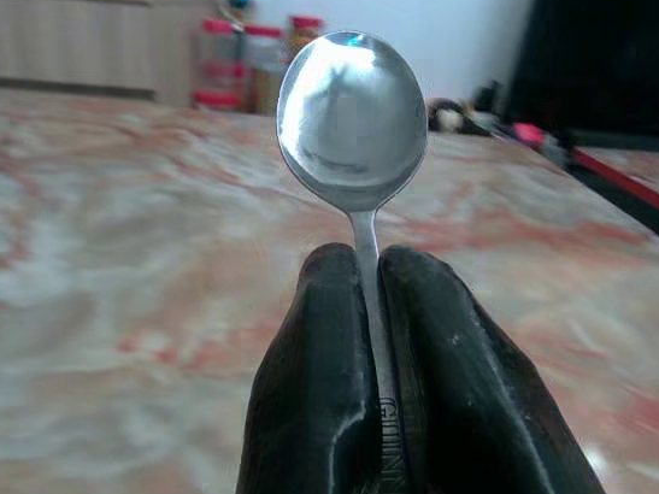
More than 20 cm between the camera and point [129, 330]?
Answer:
yes
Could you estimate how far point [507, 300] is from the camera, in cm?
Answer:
34.3 cm
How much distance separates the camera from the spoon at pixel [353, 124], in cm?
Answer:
12.5 cm
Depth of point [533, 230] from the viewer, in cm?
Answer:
46.2 cm
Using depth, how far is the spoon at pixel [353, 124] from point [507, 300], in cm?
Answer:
25.7 cm
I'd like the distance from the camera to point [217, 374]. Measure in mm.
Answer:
247 mm
